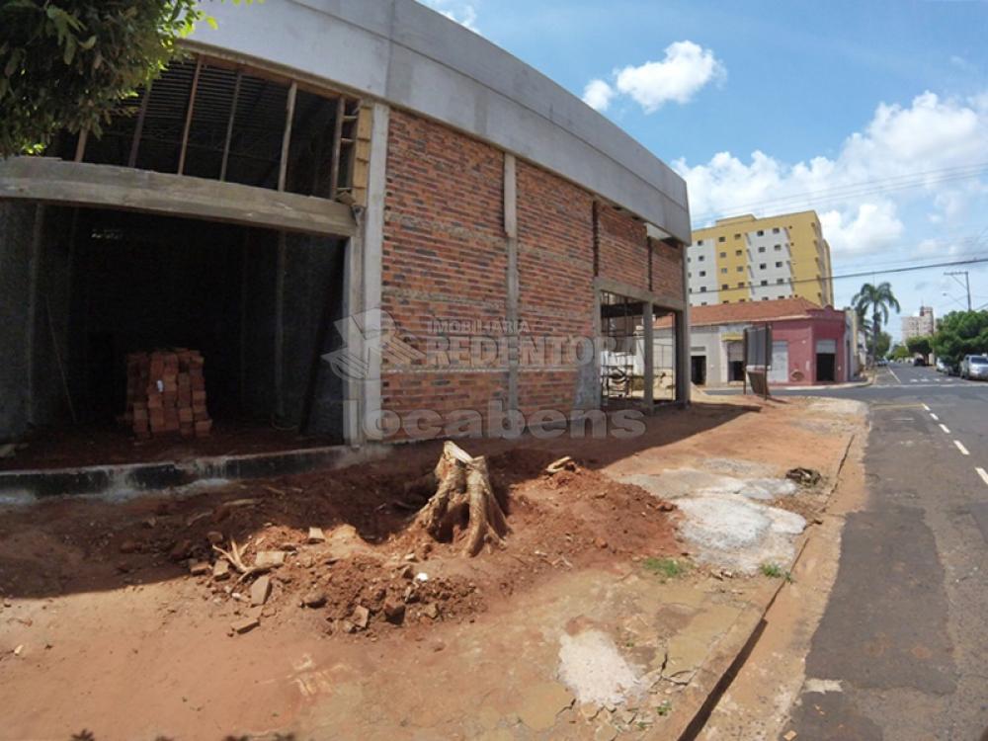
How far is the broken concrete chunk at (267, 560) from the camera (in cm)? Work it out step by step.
Edge pixels: (254, 560), (284, 558)
Actual size ~ 21.8 cm
Apparent size = sqrt((284 - 254)**2 + (560 - 558)**2) = 30 px
Focal length ~ 520 px
Depth = focal length * actual size / apparent size = 520 * 21.8 / 30 = 377.9 cm
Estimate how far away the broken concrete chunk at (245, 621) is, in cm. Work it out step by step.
Edge pixels: (233, 633), (261, 608)
Actual size ~ 23.3 cm
Apparent size = sqrt((261 - 233)**2 + (633 - 608)**2) = 38 px
Depth = focal length * actual size / apparent size = 520 * 23.3 / 38 = 318.8 cm
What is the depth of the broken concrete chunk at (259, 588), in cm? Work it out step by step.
Edge pixels: (261, 575), (260, 605)
Actual size ~ 20.3 cm
Apparent size = sqrt((261 - 260)**2 + (605 - 575)**2) = 30 px
Depth = focal length * actual size / apparent size = 520 * 20.3 / 30 = 351.9 cm
